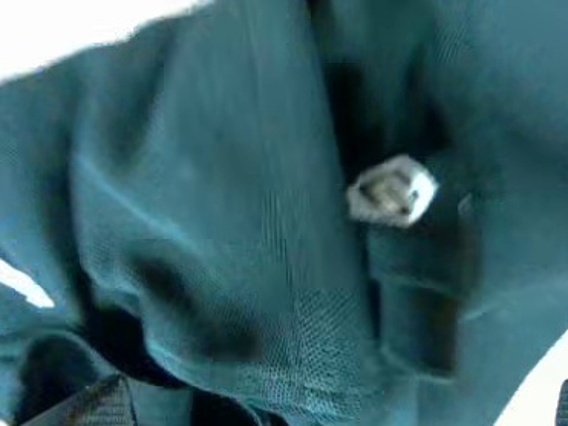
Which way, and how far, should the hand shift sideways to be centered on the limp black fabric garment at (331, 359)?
left 0.2 inches
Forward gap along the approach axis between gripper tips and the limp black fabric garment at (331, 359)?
0.6 inches
